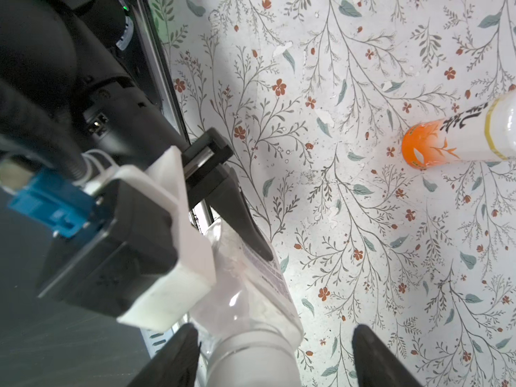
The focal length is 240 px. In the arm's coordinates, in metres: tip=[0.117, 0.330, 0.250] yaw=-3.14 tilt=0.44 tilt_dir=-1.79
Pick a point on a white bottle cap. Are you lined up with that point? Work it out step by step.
White bottle cap: at (254, 382)
Spot straight below the gripper: (276, 339)
Error right in the image: about -0.009 m
Error up in the image: about -0.008 m
Image right, in the arm's axes = (cos(yaw), sin(yaw)) = (cos(-3.14), sin(-3.14)) = (-1.000, -0.002)
Image up, in the arm's axes = (-sin(yaw), cos(yaw)) = (0.002, -1.000)
Move = error right * image right + error up * image up = -0.009 * (-1.000, -0.002) + (-0.008) * (0.002, -1.000) = (0.009, 0.008) m
Goal = tip + move = (0.117, 0.330) + (0.009, 0.008) = (0.126, 0.338) m
Length of the move = sqrt(0.009^2 + 0.008^2) = 0.012 m
Lined up (within 0.02 m)? 0.012 < 0.02, so yes
